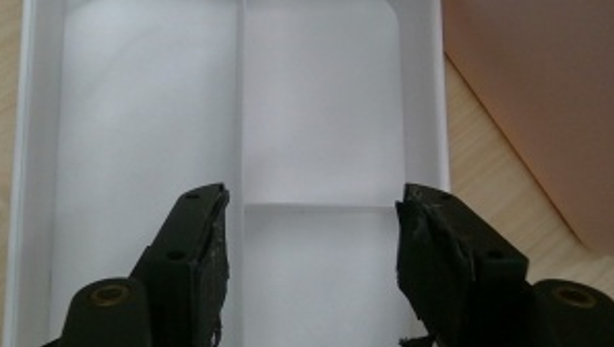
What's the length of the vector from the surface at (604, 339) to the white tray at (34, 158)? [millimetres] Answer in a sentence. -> The distance separating the surface at (604, 339) and the white tray at (34, 158) is roughly 173 mm.
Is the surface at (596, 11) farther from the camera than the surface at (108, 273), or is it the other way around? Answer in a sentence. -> Between the surface at (596, 11) and the surface at (108, 273), the greater distance from the camera belongs to the surface at (108, 273).
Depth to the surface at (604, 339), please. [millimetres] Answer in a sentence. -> The camera is separated from the surface at (604, 339) by 62 mm.
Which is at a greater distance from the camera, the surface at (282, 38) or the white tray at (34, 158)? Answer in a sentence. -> Between the white tray at (34, 158) and the surface at (282, 38), the one that lies farther from the camera is the surface at (282, 38).
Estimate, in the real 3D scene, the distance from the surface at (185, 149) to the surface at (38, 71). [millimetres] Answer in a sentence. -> Going straight from the surface at (185, 149) to the surface at (38, 71) covers 62 mm.
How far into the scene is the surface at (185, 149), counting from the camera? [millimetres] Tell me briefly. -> The depth of the surface at (185, 149) is 186 mm.
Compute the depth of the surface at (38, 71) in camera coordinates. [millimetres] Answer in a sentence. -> Looking through the camera, the surface at (38, 71) is about 166 mm away.
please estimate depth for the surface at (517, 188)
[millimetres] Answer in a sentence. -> Looking through the camera, the surface at (517, 188) is about 214 mm away.
